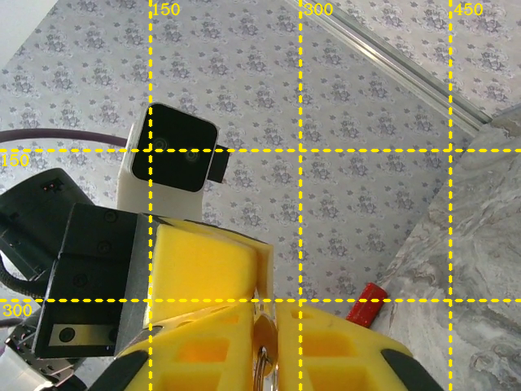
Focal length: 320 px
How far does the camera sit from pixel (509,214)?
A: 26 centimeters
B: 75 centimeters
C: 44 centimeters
C
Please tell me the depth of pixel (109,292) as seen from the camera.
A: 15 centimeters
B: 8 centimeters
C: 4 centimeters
A
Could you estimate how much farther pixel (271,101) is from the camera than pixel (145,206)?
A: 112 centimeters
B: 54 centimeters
B
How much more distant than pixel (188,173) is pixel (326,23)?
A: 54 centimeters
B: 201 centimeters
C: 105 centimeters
A
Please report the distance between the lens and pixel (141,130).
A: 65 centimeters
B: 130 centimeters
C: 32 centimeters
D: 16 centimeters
D
